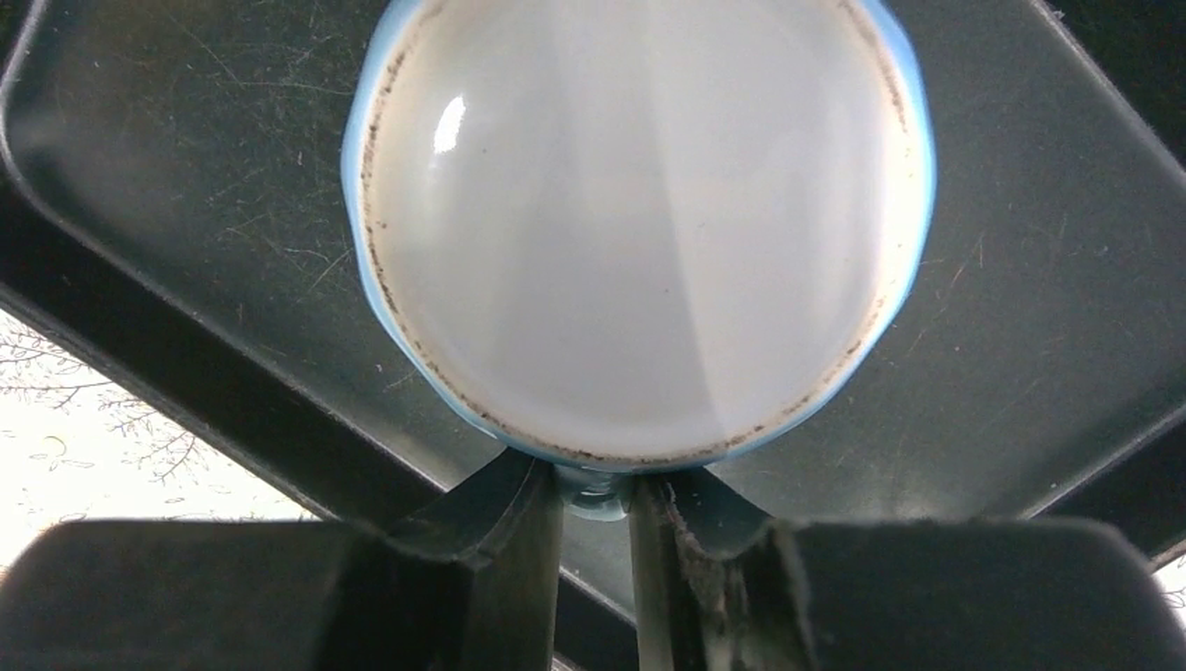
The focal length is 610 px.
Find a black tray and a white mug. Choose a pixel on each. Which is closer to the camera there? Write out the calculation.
Black tray: pixel (179, 257), depth ~ 17.7 cm
White mug: pixel (639, 167), depth ~ 7.4 cm
Compare the depths: 7.4 < 17.7
Closer: white mug
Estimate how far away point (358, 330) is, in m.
0.183
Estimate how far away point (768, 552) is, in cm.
3.4
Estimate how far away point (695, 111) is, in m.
0.071
